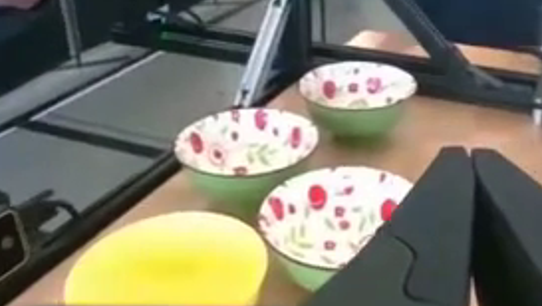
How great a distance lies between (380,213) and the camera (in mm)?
505

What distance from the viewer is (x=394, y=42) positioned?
0.869m

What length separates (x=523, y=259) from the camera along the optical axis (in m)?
0.070

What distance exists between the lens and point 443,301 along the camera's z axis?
0.060 meters

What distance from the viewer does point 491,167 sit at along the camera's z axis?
0.308 ft

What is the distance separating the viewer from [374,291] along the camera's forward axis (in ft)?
0.205

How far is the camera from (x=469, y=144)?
0.649m
